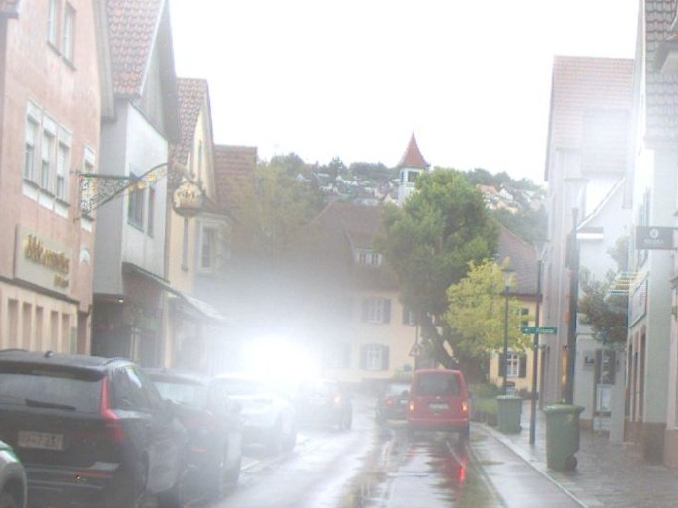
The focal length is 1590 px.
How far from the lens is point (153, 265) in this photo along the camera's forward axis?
43450 millimetres

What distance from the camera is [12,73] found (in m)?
30.0

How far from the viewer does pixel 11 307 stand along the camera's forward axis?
30.5 metres

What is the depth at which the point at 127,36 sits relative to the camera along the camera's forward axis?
41.4 metres

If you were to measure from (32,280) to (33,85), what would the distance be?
3.58 meters

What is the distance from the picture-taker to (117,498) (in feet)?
48.1

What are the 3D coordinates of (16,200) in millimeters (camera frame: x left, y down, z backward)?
(6008, -920, -30574)

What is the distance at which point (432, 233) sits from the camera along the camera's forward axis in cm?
7007

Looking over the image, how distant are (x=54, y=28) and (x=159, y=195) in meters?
10.4

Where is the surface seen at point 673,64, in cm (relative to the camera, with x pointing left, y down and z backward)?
(-619, -336, -2945)

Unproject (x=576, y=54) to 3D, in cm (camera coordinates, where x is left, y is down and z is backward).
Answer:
(-1140, -912, -7652)

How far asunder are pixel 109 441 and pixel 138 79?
85.6ft

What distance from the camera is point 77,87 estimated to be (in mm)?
35805

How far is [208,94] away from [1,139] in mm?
22617

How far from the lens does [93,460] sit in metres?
14.7

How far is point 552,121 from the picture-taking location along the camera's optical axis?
7836 cm
